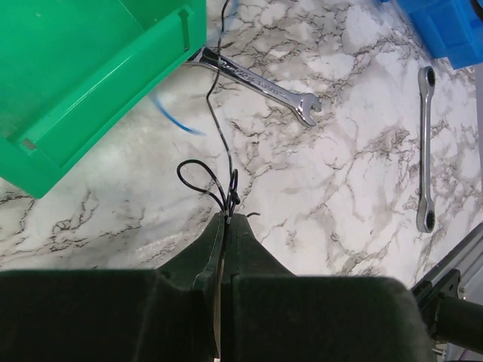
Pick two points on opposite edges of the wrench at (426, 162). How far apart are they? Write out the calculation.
Real size ≈ 22.7 cm
Endpoints: (426, 67), (426, 232)
Size in the image = 232 - 67 = 165 px
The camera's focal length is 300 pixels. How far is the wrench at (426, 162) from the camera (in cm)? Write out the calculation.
Distance from the camera = focal length × real size / size in the image = 300 × 22.7 / 165 = 41.3 cm
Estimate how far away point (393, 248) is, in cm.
36.6
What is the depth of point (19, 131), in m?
0.140
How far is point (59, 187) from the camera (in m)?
0.152
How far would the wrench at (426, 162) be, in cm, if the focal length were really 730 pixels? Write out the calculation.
Distance from the camera = focal length × real size / size in the image = 730 × 22.7 / 165 = 100.4 cm
